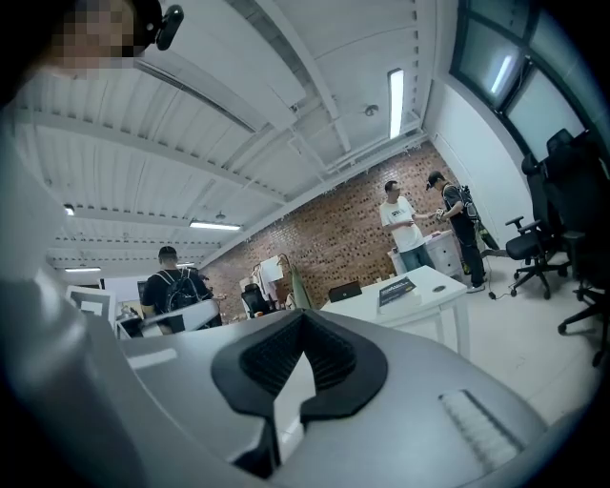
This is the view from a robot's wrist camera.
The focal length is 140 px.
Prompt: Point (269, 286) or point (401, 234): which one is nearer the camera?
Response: Point (401, 234).

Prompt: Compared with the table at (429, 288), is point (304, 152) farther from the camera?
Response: Yes.

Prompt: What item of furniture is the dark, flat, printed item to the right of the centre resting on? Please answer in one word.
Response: Table

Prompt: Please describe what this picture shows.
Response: The picture is a wide-angle view over a gripper into a bright white room with a brick-patterned wall, where several people are standing among desks and office chairs.

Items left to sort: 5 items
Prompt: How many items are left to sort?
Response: There are 5 items left to sort.

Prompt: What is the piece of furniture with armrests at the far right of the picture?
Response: A black office chair

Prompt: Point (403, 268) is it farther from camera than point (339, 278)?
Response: No.

